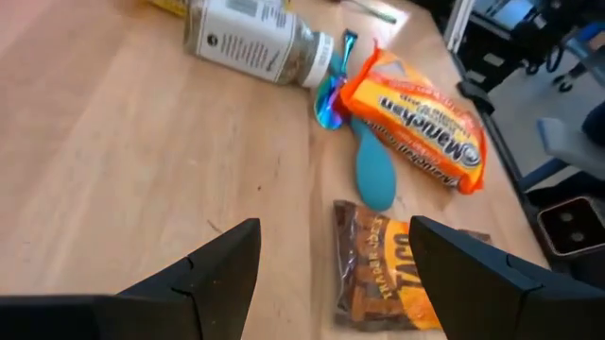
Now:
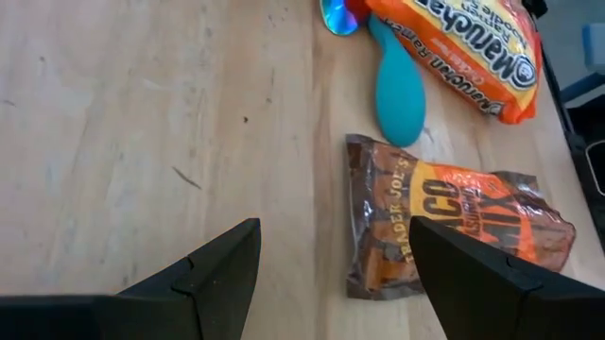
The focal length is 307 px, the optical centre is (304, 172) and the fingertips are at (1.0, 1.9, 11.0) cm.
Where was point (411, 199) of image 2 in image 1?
[385, 248]
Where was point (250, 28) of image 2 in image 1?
[263, 125]
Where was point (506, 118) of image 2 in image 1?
[462, 189]
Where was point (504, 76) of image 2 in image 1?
[455, 158]
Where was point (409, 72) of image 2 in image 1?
[381, 155]
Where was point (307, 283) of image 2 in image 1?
[304, 313]
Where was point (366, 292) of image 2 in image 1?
[352, 322]
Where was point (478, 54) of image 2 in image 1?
[433, 142]
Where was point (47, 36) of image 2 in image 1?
[131, 131]
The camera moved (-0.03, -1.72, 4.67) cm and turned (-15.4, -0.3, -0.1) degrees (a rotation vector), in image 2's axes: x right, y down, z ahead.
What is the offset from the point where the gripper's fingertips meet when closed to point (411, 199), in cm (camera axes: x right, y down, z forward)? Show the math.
In image 1: (385, 248)
Lens distortion: small
With the camera's turn undone = (385, 248) rotated by (15.4, 0.3, 0.1) degrees = (384, 164)
Disparity in y = 164 − 199 = -35 px
Pixels from centre = 164 − 172 = -8 px
Depth = (focal length × move down − pixels from centre × move ahead) ÷ disparity = (307 × (-1.72) − (-8) × 4.67) ÷ (-35) = (-528.04 − (-37.36)) ÷ (-35) = -490.68 ÷ (-35) = 14.0 cm
Right of the camera = (x − centre x) × depth ÷ focal length = (411 − 304) × 14.0 ÷ 307 = 4.9 cm
Down from the camera = (y − centre y) × depth ÷ focal length = (199 − 172) × 14.0 ÷ 307 = 1.2 cm
From the fingertips = (right, down, depth) − fingertips = (4.9, 1.2, 14.0) − (1.0, 1.9, 11.0) = (3.9, -0.7, 3.0) cm
Between the fingers? no
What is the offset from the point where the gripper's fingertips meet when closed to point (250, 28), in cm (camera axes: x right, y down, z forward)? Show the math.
In image 1: (263, 125)
Lens distortion: small, but there's too little parallax to triangulate reliably
Depth by eye ≈ 15.6 cm
Right of the camera = (x − centre x) × depth ÷ focal length = (250 − 304) × 15.6 ÷ 307 = -2.7 cm
Down from the camera = (y − centre y) × depth ÷ focal length = (28 − 172) × 15.6 ÷ 307 = -7.3 cm
From the fingertips = (right, down, depth) − fingertips = (-2.7, -7.3, 15.6) − (1.0, 1.9, 11.0) = (-3.7, -9.2, 4.6) cm
Between the fingers? no
